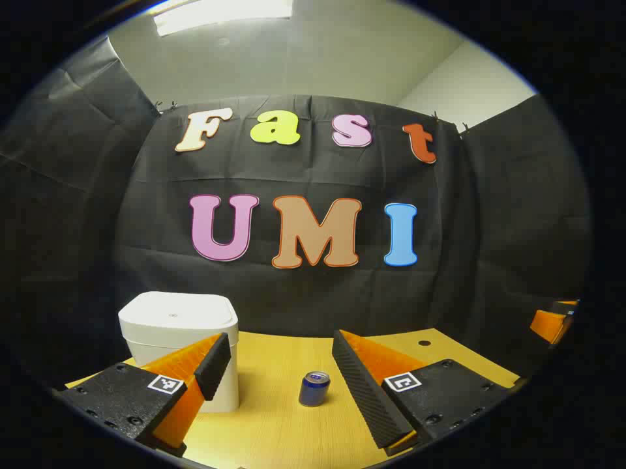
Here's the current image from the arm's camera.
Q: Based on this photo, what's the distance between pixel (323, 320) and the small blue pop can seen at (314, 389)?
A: About 46.8 cm
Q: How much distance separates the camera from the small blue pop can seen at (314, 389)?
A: About 30.3 cm
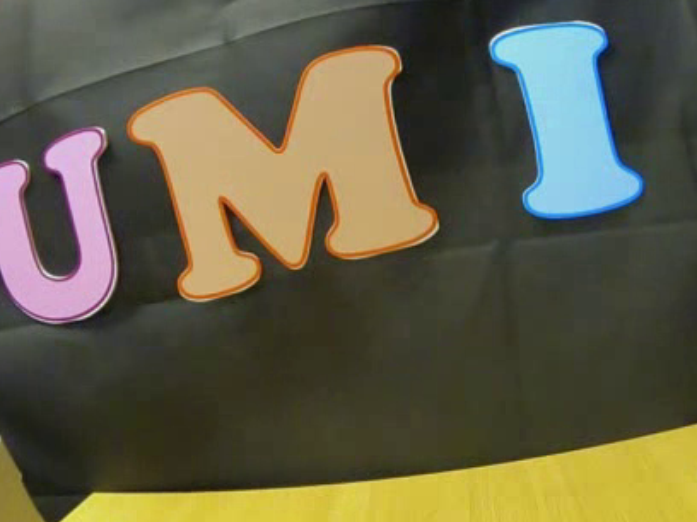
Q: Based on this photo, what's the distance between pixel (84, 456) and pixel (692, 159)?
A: About 106.6 cm
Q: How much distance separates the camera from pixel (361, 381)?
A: About 75.0 cm
